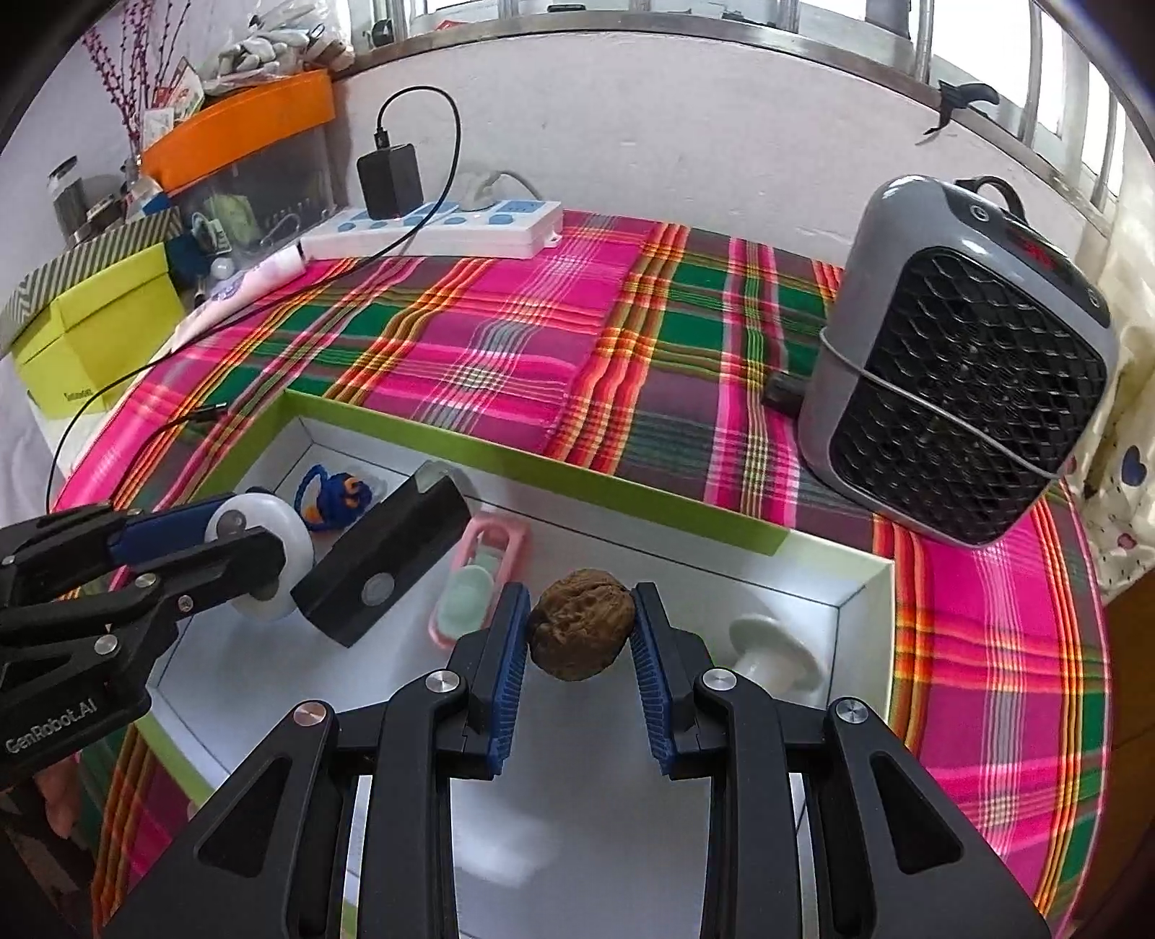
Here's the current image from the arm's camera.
For the brown walnut located at (x=582, y=633), is its width over 1 centimeter? Reply YES or NO. -> YES
